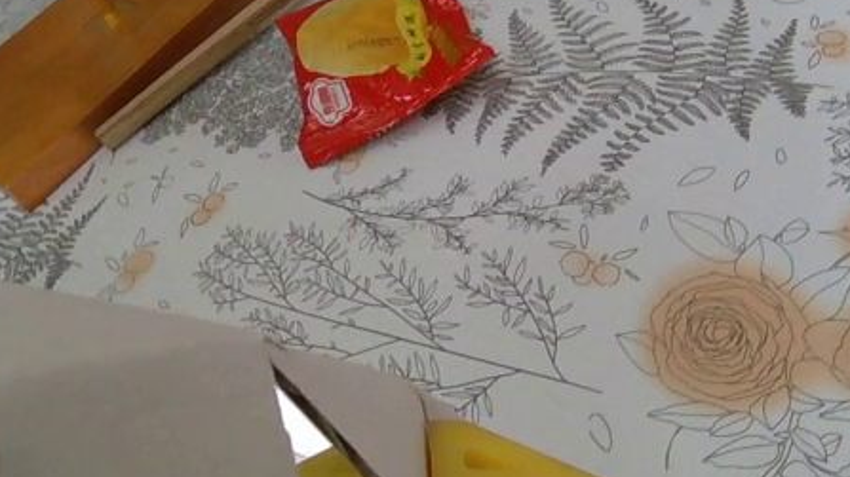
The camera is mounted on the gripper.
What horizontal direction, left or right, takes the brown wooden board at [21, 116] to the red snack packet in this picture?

right

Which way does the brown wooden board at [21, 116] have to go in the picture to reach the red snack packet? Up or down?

up

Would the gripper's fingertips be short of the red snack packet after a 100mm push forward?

yes

